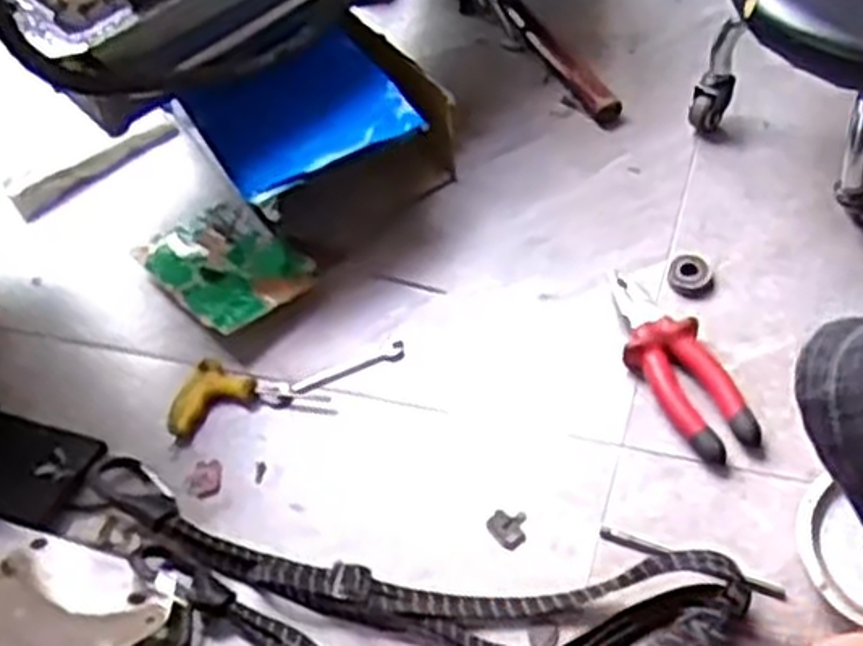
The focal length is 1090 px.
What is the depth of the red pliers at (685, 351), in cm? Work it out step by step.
Edge pixels: (614, 275), (726, 461)
True span across the view ~ 17.8 cm
Span in pixels = sqrt((726 - 614)**2 + (461 - 275)**2) = 217 px
Depth = focal length * true span / span in pixels = 1090 * 17.8 / 217 = 89.4 cm
